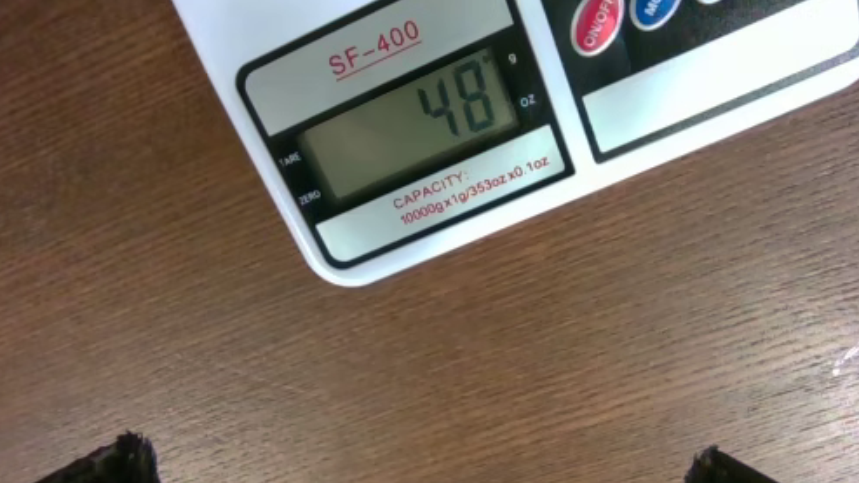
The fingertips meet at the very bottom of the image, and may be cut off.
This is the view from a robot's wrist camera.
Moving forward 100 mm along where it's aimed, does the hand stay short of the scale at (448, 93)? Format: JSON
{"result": false}
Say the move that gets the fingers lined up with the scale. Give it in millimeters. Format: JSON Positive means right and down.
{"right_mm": 5, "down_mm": -52}
